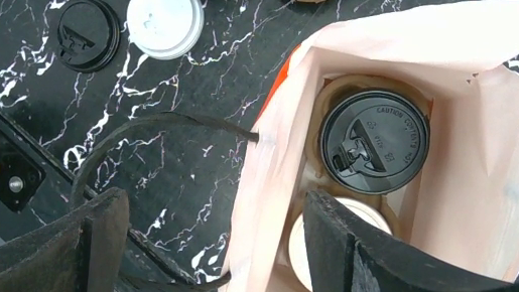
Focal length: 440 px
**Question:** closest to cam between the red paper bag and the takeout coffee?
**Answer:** the red paper bag

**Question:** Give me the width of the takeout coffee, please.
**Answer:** 8.6cm

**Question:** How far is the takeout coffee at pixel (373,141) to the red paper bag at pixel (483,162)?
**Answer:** 9.1cm

